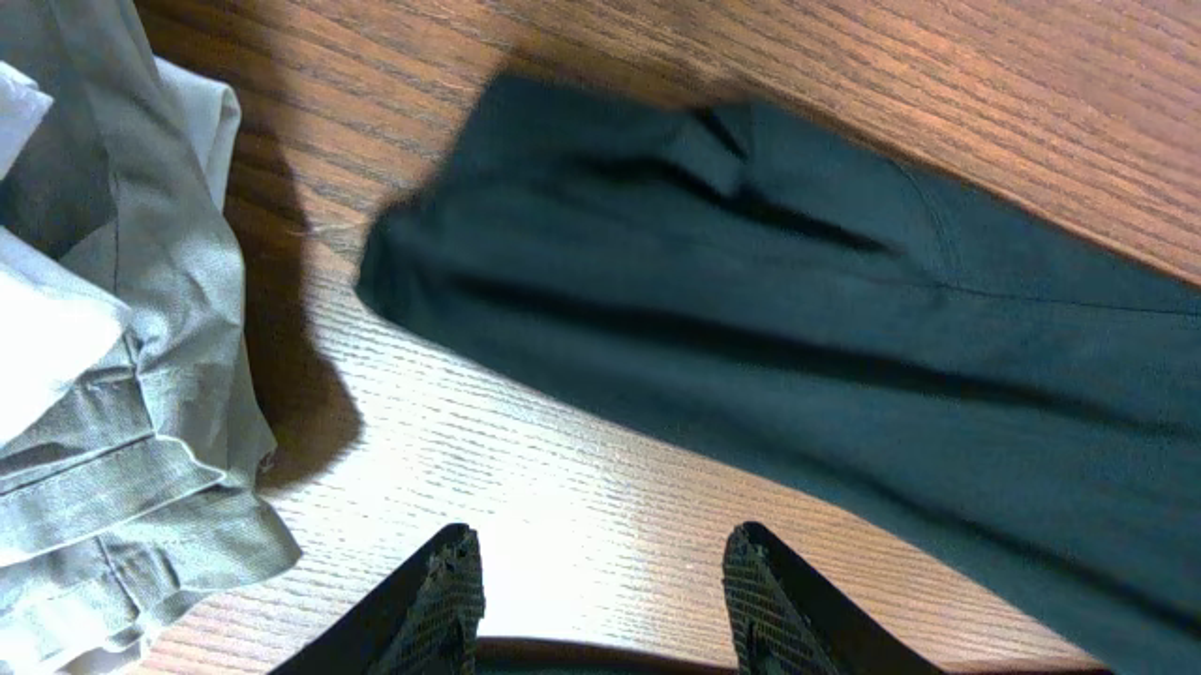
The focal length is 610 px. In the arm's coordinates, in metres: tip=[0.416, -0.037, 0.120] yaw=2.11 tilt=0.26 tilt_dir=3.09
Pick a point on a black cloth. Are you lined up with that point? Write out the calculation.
Black cloth: at (744, 284)
Going straight down, the gripper lands at: (549, 347)
Offset right in the image ≈ 0.071 m
Offset up in the image ≈ 0.023 m
Image right, in the arm's axes = (cos(yaw), sin(yaw)) = (cos(2.11), sin(2.11)) = (-0.513, 0.858)
Image up, in the arm's axes = (-sin(yaw), cos(yaw)) = (-0.858, -0.513)
Move = offset right × image right + offset up × image up = 0.071 × (-0.513, 0.858) + 0.023 × (-0.858, -0.513) = (-0.056, 0.049) m
Goal = tip + move = (0.416, -0.037) + (-0.056, 0.049) = (0.360, 0.012) m
Distance to move = √((-0.056)² + 0.049²) = 0.074 m
Lined up (within 0.02 m)? 0.074 ≥ 0.02, so no
